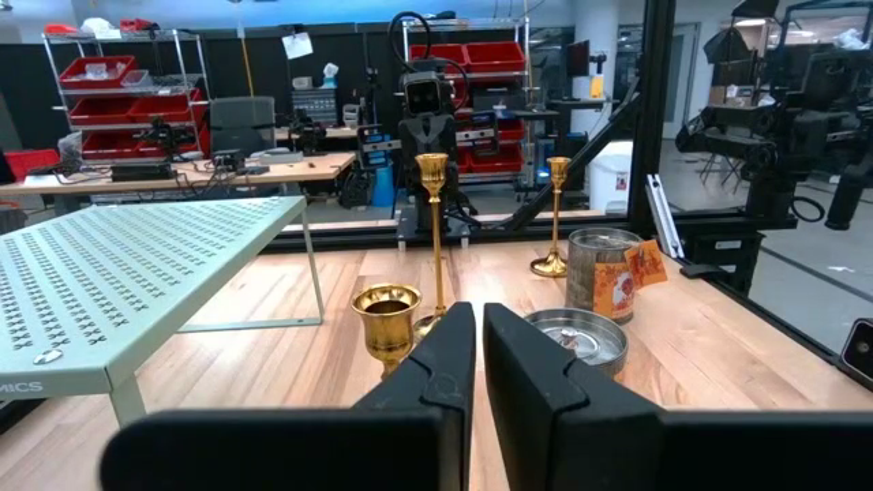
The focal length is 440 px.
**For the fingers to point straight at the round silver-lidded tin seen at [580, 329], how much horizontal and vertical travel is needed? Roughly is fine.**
right 88 millimeters / down 103 millimeters

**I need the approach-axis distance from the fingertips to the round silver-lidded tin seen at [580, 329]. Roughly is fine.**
178 millimeters

